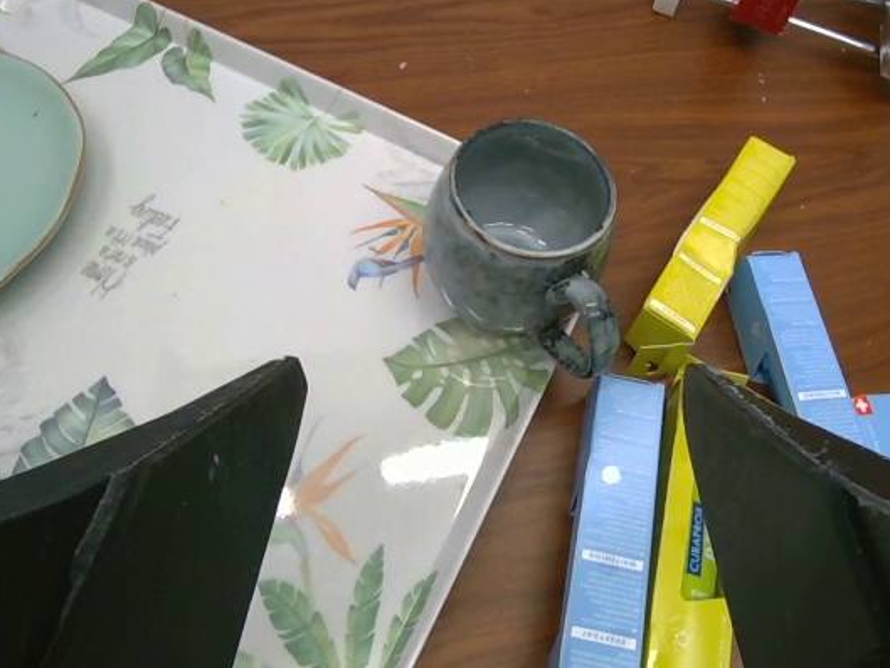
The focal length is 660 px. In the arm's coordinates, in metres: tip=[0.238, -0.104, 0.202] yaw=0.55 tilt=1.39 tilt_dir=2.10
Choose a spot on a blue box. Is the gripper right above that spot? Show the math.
Blue box: at (604, 613)
Where the gripper would land: (458, 525)
Error right in the picture ≈ 0.061 m
Error up in the picture ≈ -0.038 m
Picture right, in the arm's axes = (cos(yaw), sin(yaw)) = (cos(0.55), sin(0.55)) = (0.853, 0.523)
Picture up, in the arm's axes = (-sin(yaw), cos(yaw)) = (-0.523, 0.853)
Move = error right × picture right + error up × picture up = 0.061 × (0.853, 0.523) + (-0.038) × (-0.523, 0.853) = (0.072, -0.001) m
New position = tip + move = (0.238, -0.104) + (0.072, -0.001) = (0.310, -0.105) m
Length of the move = √(0.072² + (-0.001)²) = 0.072 m
Lined up (within 0.02 m)? 0.072 ≥ 0.02, so no
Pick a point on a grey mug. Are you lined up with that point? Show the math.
Grey mug: at (519, 231)
Where the gripper would land: (458, 525)
Error right in the picture ≈ 0.026 m
Error up in the picture ≈ 0.161 m
Picture right, in the arm's axes = (cos(yaw), sin(yaw)) = (cos(0.55), sin(0.55)) = (0.853, 0.523)
Picture up, in the arm's axes = (-sin(yaw), cos(yaw)) = (-0.523, 0.853)
Move = error right × picture right + error up × picture up = 0.026 × (0.853, 0.523) + 0.161 × (-0.523, 0.853) = (-0.062, 0.151) m
New position = tip + move = (0.238, -0.104) + (-0.062, 0.151) = (0.176, 0.047) m
Length of the move = √((-0.062)² + 0.151²) = 0.163 m
Lined up (within 0.02 m)? 0.163 ≥ 0.02, so no
